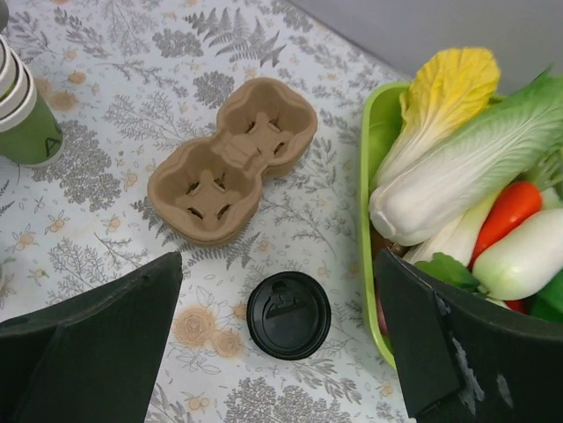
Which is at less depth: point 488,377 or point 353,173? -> Point 488,377.
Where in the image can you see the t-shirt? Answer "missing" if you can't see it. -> missing
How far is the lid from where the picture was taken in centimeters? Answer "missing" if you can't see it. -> 38 centimetres.
